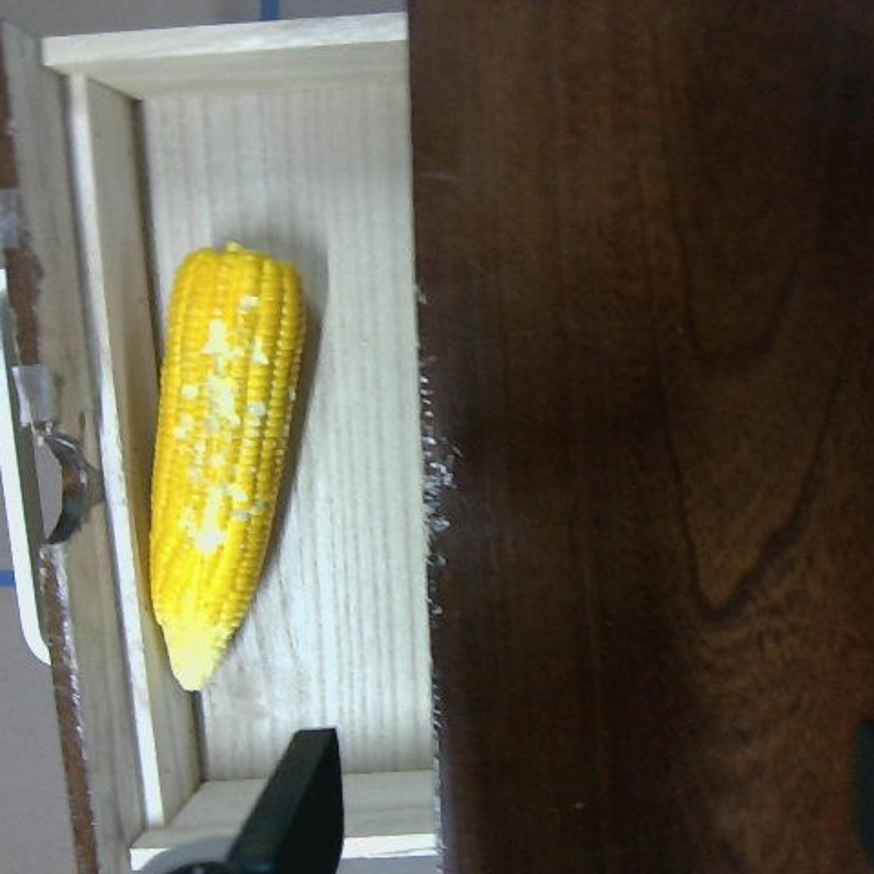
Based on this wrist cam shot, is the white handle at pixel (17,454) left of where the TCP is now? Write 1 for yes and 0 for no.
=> 1
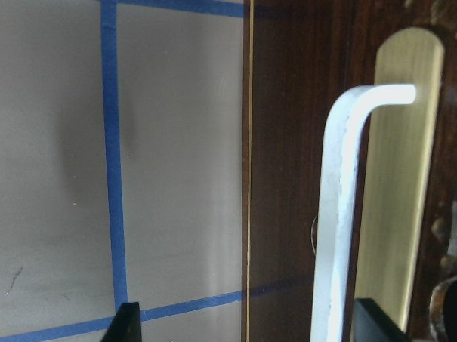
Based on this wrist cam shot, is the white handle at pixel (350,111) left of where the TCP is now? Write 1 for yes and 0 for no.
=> 0
